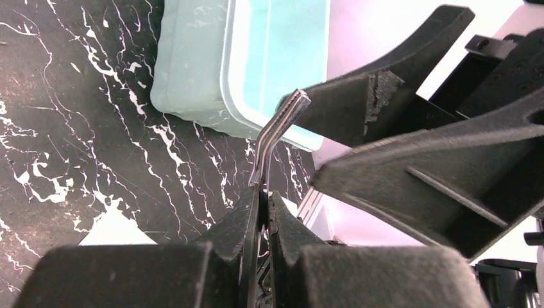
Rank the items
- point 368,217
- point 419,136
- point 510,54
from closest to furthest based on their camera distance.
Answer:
point 419,136 → point 510,54 → point 368,217

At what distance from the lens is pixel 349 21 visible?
576mm

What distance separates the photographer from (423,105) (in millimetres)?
169

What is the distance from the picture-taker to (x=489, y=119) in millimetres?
104

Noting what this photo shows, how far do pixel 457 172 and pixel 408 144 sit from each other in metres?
0.028

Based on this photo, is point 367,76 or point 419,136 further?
point 367,76

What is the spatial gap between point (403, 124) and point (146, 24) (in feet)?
0.992

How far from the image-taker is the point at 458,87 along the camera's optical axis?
0.551 ft

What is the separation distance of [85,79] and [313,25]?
325 millimetres

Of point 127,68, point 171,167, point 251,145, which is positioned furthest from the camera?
point 251,145

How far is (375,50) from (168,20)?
1.435 feet

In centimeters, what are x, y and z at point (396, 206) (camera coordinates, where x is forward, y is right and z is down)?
(11.7, 5.5, 2.1)

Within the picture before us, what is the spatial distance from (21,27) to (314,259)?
30.5 cm

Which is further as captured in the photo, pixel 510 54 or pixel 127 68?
pixel 127 68

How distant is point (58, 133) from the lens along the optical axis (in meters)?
0.246

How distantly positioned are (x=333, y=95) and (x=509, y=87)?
84 millimetres

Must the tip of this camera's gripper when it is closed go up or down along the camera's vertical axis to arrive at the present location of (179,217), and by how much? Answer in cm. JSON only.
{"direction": "down", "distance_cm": 6.2}

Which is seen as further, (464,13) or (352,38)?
(352,38)

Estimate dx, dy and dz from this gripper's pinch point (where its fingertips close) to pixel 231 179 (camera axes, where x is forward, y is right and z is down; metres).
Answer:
(0.306, -0.055, 0.020)

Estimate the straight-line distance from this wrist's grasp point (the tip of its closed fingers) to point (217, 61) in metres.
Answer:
0.146

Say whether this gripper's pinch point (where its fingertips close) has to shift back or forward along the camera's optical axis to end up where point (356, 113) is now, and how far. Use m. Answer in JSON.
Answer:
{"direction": "forward", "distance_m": 0.021}

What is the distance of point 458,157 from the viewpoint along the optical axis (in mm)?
107

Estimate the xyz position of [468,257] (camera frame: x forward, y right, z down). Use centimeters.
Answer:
(11.9, 8.7, 4.4)

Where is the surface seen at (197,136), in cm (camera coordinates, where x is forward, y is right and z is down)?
(39.1, -9.7, -2.9)

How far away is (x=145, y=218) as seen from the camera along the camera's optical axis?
1.054 ft

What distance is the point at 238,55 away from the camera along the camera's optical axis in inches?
9.24

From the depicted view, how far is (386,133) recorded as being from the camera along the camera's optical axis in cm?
18.4
